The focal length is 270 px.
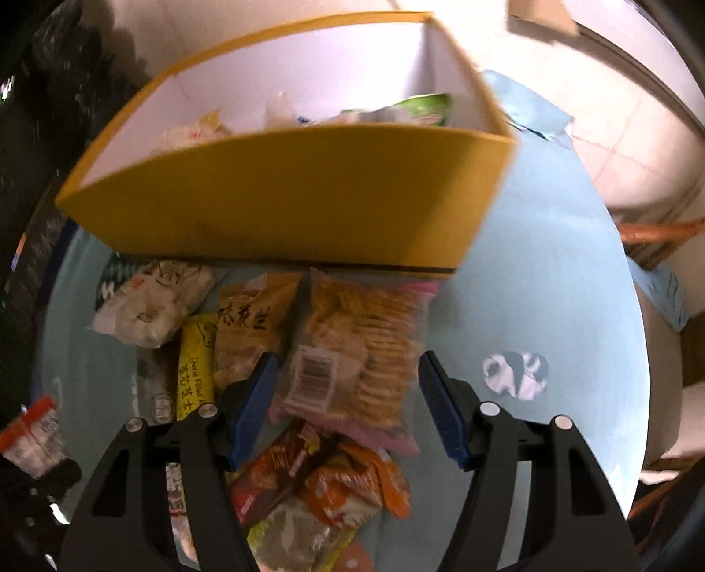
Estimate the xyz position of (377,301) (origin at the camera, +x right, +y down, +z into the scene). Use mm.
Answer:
(15, 7, 149)

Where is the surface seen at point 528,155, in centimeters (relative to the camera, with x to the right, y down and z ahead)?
(18.6, -13.9, 21.4)

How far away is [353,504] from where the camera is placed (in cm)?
10.9

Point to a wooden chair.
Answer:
(661,233)

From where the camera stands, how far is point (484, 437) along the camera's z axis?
0.211ft

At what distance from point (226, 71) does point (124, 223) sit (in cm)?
22.5

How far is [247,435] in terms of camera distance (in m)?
0.074

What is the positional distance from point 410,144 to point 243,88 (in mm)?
305

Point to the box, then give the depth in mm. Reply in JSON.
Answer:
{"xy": [287, 207], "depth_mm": 123}

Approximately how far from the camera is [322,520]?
0.108m

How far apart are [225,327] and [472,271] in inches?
6.55

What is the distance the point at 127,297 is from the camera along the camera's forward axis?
147 mm

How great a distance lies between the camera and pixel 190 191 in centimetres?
11.2

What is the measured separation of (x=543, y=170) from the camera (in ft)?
0.670

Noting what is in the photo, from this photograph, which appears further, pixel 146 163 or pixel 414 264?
pixel 414 264

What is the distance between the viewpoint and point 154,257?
208 mm

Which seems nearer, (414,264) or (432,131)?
(432,131)

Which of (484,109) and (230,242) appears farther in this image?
(230,242)

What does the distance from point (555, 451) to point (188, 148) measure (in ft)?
0.541
